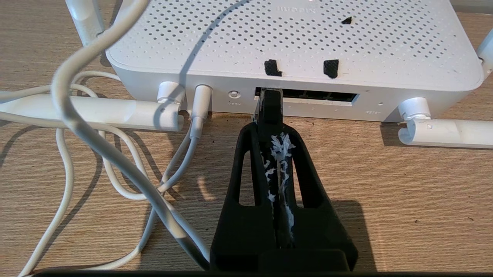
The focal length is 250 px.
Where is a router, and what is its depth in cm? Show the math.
Location: (197, 42)
Endpoints: (109, 60), (480, 60)
Apparent span = 480 - 109 = 371 px
True span ≈ 19.7 cm
Depth = focal length * true span / apparent span = 250 * 19.7 / 371 = 13.3 cm
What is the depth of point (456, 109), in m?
0.159
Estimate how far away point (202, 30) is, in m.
0.131
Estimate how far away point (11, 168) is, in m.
0.134
